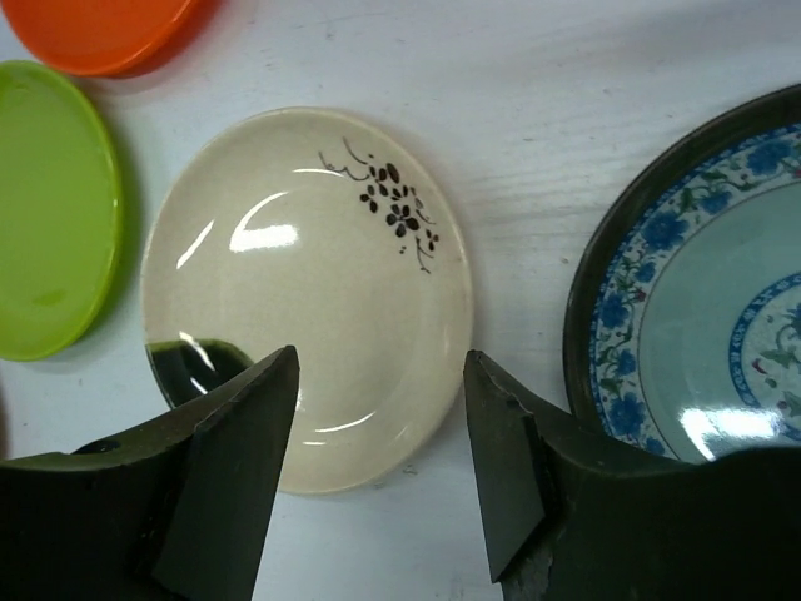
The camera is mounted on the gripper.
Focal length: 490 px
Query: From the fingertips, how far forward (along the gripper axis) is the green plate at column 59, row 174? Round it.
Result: Around 13 centimeters to go.
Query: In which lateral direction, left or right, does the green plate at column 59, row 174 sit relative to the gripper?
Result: Should be left.
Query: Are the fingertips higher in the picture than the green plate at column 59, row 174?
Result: No.
